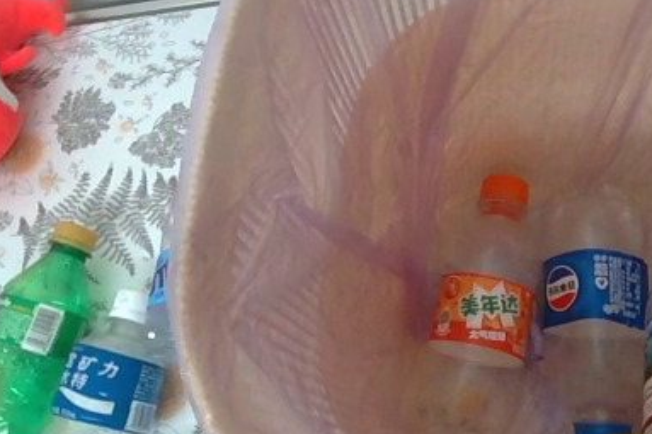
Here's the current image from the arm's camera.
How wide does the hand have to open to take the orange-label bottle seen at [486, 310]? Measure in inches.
The physical width of the orange-label bottle seen at [486, 310] comes out to 2 in.
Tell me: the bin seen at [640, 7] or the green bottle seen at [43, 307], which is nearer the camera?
Of the bin seen at [640, 7] and the green bottle seen at [43, 307], the lower depth value goes to the bin.
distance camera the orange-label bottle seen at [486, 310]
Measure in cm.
From the viewpoint of this photo, the orange-label bottle seen at [486, 310] is 38 cm away.
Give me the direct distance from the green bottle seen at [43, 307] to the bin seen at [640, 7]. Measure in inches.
Going straight from the green bottle seen at [43, 307] to the bin seen at [640, 7] covers 16 in.
